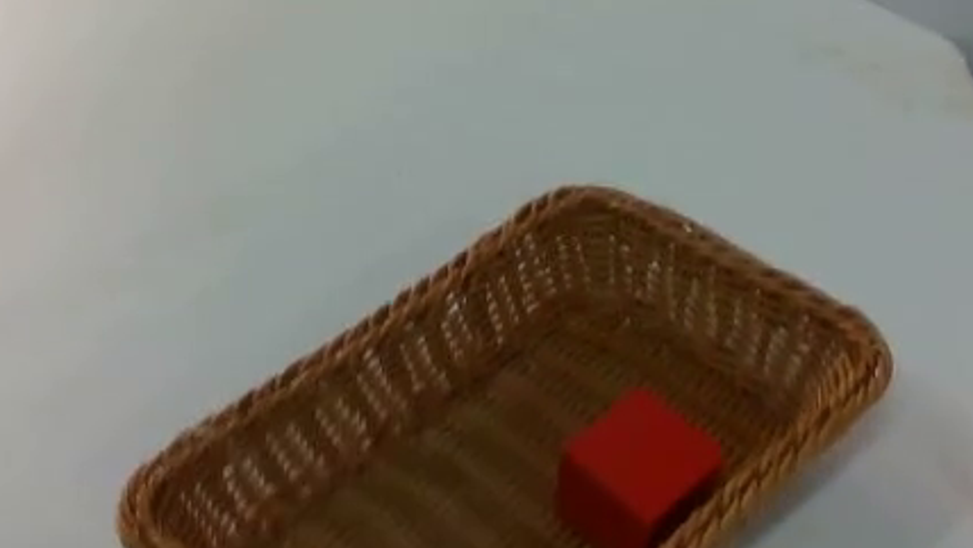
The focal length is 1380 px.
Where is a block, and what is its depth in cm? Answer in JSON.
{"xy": [639, 467], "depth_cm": 54.3}
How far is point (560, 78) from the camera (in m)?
0.835
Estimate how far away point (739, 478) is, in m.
0.538
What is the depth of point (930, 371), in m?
0.656
